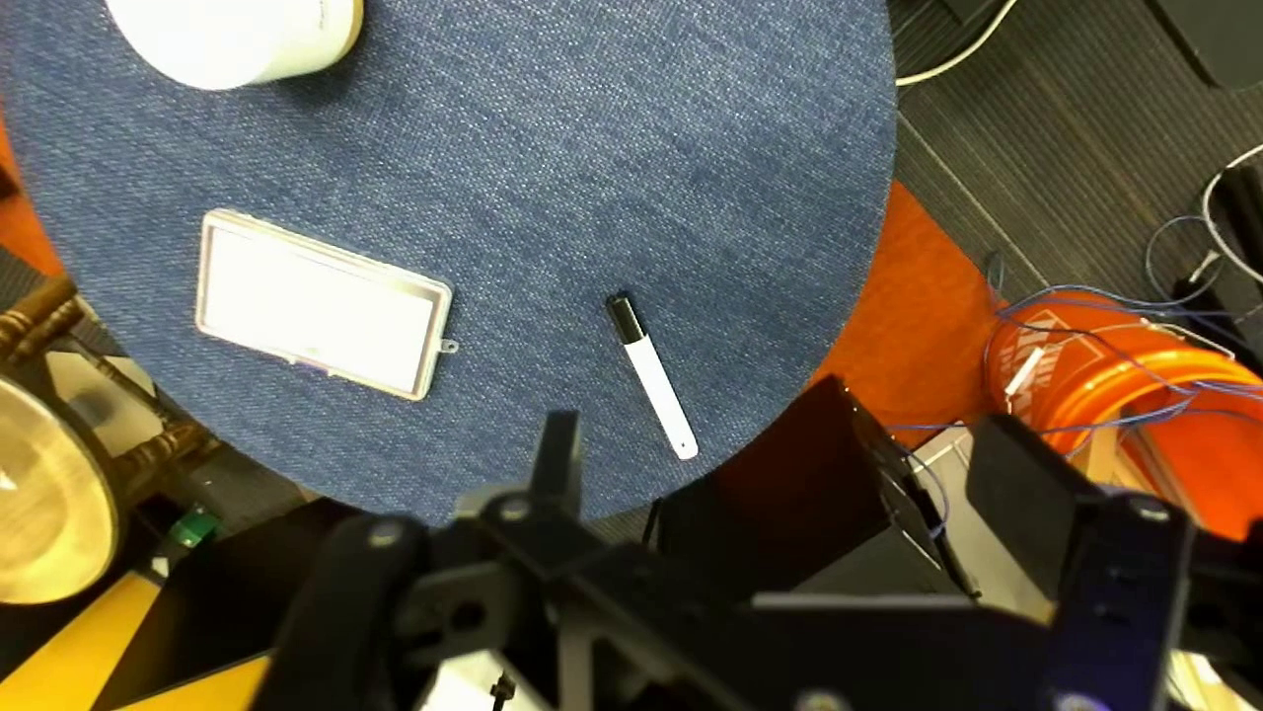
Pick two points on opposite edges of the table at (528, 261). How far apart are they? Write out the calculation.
True size ≈ 58.4 cm
Edges: (64, 261), (869, 261)
Size in pixels = 869 − 64 = 805 px
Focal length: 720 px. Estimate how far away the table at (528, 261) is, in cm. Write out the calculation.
Distance from the camera = focal length × true size ÷ size in pixels = 720 × 58.4 ÷ 805 = 52.2 cm
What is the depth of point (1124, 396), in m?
0.990
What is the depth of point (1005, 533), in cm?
14.6
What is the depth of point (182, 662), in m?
1.272
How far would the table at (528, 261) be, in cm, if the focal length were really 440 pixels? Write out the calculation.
Distance from the camera = focal length × true size ÷ size in pixels = 440 × 58.4 ÷ 805 = 31.9 cm
